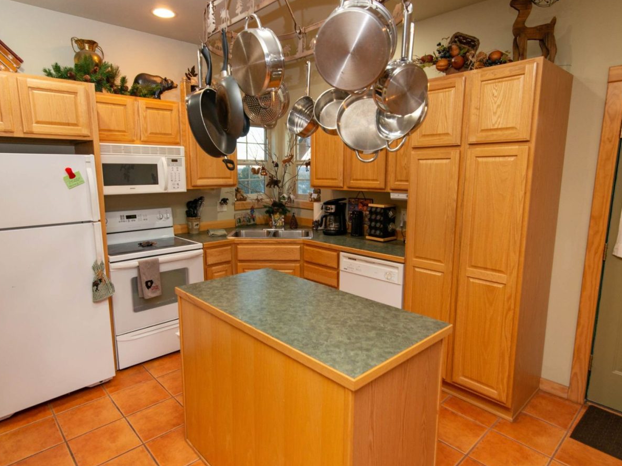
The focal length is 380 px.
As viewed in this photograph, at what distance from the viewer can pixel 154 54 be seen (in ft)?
11.2

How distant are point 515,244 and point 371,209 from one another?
4.33 feet

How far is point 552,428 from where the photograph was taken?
2.36m

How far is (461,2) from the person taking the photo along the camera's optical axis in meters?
2.75

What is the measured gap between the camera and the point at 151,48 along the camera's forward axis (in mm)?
3388

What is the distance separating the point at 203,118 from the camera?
153 cm

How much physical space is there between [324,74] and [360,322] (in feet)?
3.18

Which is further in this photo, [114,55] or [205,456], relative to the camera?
[114,55]

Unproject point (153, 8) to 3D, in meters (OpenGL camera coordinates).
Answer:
(-1.20, 1.70, -2.80)

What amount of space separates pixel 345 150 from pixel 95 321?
2.45m

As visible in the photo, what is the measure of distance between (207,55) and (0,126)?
1752 millimetres

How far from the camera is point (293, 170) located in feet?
14.4

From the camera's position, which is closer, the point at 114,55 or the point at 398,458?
the point at 398,458

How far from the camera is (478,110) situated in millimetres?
2315

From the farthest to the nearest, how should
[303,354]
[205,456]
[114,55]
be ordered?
[114,55] → [205,456] → [303,354]

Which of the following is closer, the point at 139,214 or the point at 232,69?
the point at 232,69

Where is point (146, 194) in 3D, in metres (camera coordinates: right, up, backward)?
(-1.52, 0.36, -3.40)

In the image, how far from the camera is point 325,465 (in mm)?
1283

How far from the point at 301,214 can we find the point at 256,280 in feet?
7.45

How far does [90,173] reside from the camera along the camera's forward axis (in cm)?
245

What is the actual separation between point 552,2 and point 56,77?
130 inches

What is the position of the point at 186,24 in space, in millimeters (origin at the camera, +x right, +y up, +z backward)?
(-1051, 1755, -3120)

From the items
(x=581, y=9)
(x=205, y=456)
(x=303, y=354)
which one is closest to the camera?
(x=303, y=354)
